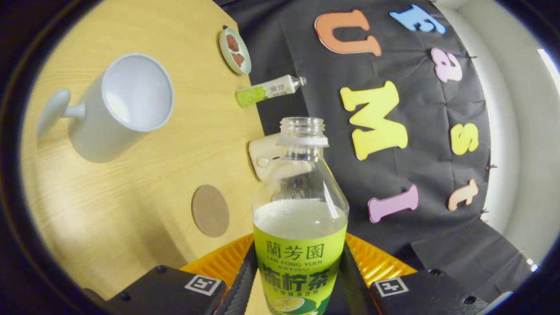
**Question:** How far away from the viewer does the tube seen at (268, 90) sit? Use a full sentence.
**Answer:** From where the picture was taken, the tube seen at (268, 90) is about 51.1 centimeters away.

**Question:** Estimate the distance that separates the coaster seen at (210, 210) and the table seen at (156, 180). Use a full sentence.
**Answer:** A straight line from the coaster seen at (210, 210) to the table seen at (156, 180) would be 13.9 centimeters long.

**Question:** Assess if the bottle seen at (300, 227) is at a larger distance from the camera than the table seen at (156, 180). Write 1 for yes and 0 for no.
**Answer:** 0

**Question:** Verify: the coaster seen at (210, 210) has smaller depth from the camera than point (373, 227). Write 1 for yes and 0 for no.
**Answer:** 1

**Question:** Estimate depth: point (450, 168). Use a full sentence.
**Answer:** Seen from the camera, point (450, 168) lies at a depth of 71.1 centimeters.

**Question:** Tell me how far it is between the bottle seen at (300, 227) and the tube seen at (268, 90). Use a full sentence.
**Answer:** The distance separating the bottle seen at (300, 227) and the tube seen at (268, 90) is roughly 49.6 centimeters.

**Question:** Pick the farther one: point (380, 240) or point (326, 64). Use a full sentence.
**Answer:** In this photo, of point (380, 240) and point (326, 64), the more distant one is point (380, 240).

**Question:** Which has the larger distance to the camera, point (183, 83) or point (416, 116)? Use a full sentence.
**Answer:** Of point (183, 83) and point (416, 116), the one farther from the camera is point (416, 116).

